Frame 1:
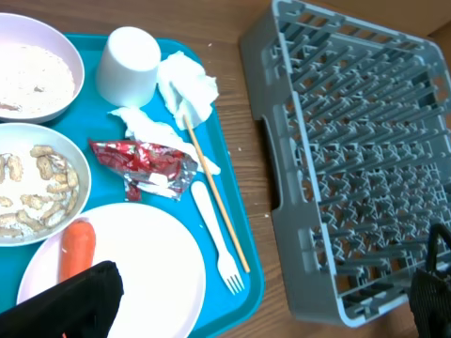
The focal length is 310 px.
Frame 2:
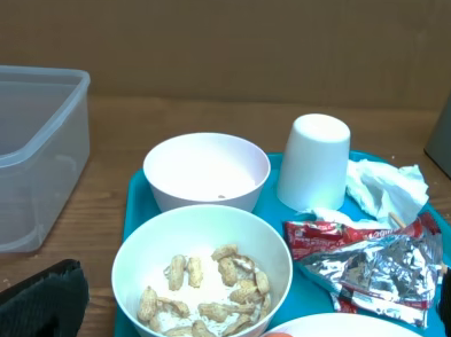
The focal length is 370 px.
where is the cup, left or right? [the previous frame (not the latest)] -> Left
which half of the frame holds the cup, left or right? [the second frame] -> Right
